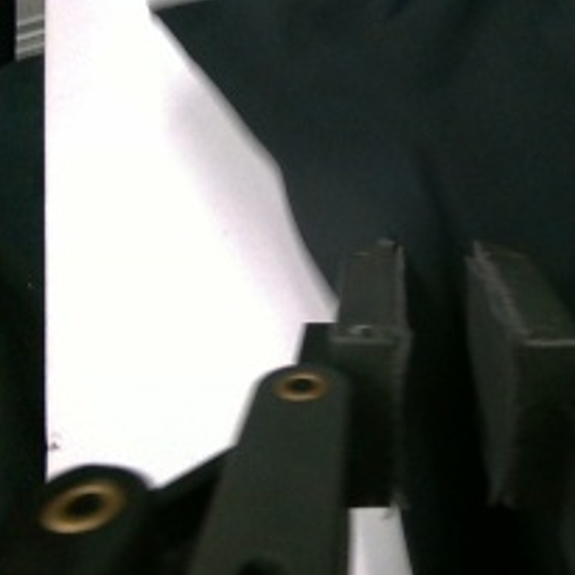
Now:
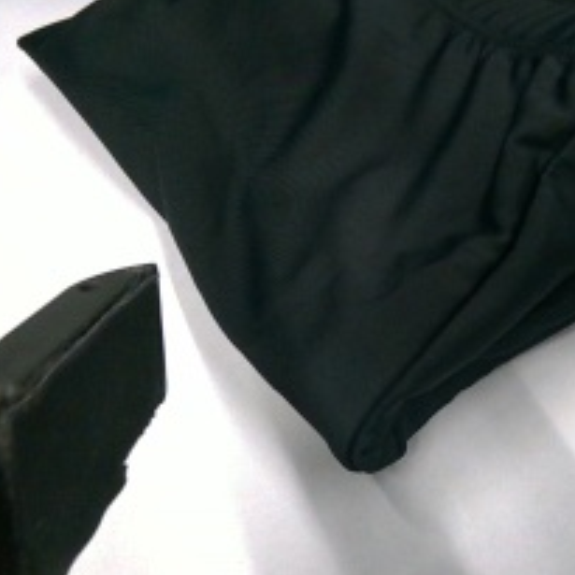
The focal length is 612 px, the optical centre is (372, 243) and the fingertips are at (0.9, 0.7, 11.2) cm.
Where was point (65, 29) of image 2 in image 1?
[227, 11]
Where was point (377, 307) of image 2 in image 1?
out of view
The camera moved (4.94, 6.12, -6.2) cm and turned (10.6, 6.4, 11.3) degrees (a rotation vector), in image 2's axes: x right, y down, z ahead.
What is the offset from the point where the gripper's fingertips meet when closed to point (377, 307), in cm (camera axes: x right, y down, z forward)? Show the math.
In image 1: out of view, so can't triangulate
Depth: about 12.9 cm
Right of the camera = (x - centre x) * depth / focal length = (377 - 372) * 12.9 / 612 = 0.1 cm
Down from the camera = (y - centre y) * depth / focal length = (307 - 243) * 12.9 / 612 = 1.3 cm
Offset = (right, down, depth) - fingertips = (0.1, 1.3, 12.9) - (0.9, 0.7, 11.2) = (-0.8, 0.6, 1.7) cm
Would closing now pinch that exact spot? maybe
